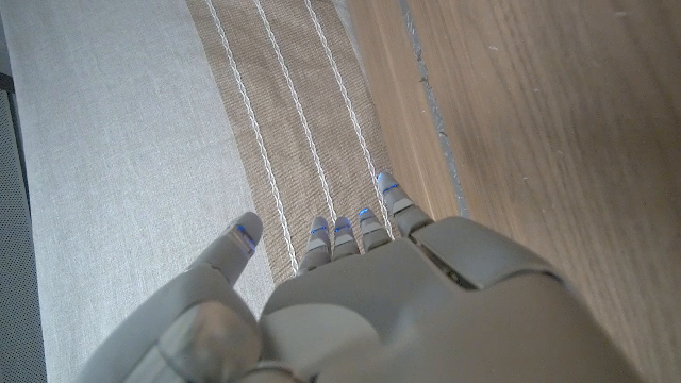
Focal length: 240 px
> Who is nearer to the camera, the spot at pixel (x=348, y=201) or the spot at pixel (x=478, y=56)? Reply in plain English.
Pretty sure it's the spot at pixel (x=478, y=56).
> So which is further, the spot at pixel (x=467, y=142) or the spot at pixel (x=572, y=67)? Reply in plain English.
The spot at pixel (x=467, y=142) sits farther back.
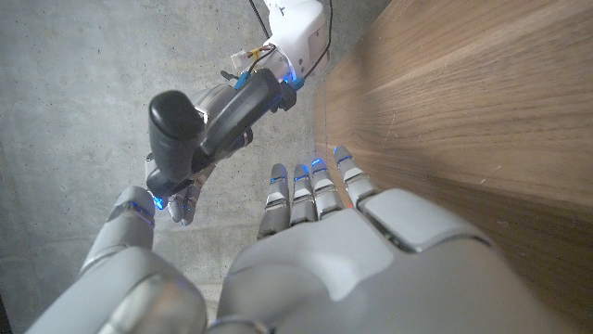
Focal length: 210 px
> Who is nearer to the camera, the spot at pixel (x=394, y=80) or the spot at pixel (x=222, y=272)? Reply in plain English.
Pretty sure it's the spot at pixel (x=394, y=80).
> So which is further, the spot at pixel (x=485, y=228) or the spot at pixel (x=54, y=100)? Reply in plain English.
The spot at pixel (x=54, y=100) sits farther back.
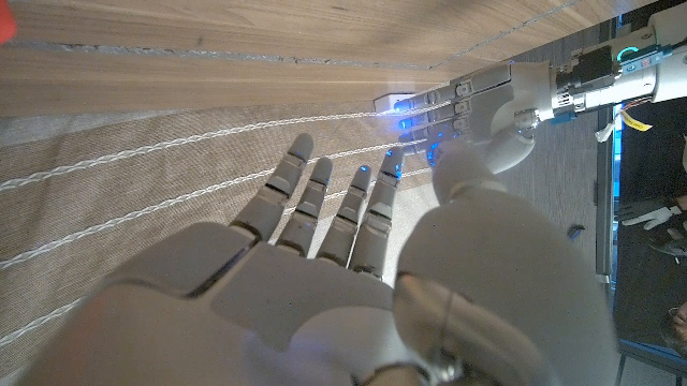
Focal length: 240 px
> Who is nearer to the camera, the spot at pixel (x=291, y=79) or the spot at pixel (x=486, y=149)? Reply in plain English.
Pretty sure it's the spot at pixel (x=486, y=149).
> So which is further, the spot at pixel (x=143, y=59) or the spot at pixel (x=424, y=181)? Reply in plain English.
The spot at pixel (x=424, y=181) sits farther back.
